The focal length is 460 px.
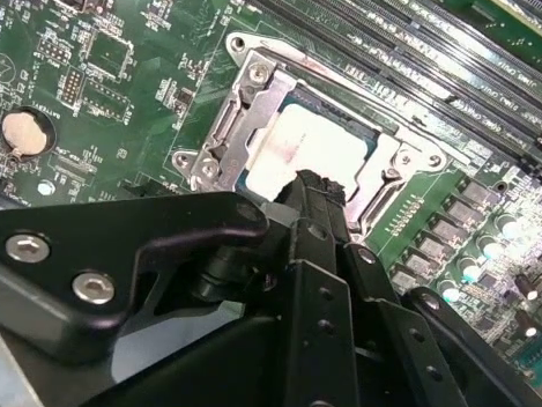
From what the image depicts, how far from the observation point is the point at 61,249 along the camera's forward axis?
0.073 m

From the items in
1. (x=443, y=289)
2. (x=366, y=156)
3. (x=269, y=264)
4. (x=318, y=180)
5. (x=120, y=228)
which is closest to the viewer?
(x=120, y=228)

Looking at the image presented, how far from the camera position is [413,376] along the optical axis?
0.079 meters

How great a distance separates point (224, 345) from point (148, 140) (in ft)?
0.477

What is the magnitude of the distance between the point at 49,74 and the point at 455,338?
7.33 inches

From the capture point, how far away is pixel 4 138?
0.687 feet

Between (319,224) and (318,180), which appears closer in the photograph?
(319,224)

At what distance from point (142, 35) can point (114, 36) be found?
0.012m

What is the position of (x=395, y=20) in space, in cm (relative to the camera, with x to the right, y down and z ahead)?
(4.6, -6.8, 17.1)

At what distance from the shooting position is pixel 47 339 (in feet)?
0.216

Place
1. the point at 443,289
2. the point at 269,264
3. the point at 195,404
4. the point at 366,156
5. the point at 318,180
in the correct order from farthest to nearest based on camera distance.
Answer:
the point at 443,289, the point at 366,156, the point at 318,180, the point at 269,264, the point at 195,404

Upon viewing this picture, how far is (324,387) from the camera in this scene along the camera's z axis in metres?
0.067

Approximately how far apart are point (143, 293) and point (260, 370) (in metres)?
0.031

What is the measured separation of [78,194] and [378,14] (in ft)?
0.508

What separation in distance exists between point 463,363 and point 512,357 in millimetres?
163

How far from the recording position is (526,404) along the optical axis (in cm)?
8.9

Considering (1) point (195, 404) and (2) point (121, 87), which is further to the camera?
(2) point (121, 87)

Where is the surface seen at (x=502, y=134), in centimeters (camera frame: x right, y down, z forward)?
(9.4, -2.8, 18.5)

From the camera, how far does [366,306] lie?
4.04 inches

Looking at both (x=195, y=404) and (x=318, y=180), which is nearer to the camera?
(x=195, y=404)

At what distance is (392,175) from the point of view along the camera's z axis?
196mm

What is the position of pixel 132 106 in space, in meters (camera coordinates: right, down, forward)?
(-0.059, -0.041, 0.199)

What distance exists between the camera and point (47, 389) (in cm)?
6.3
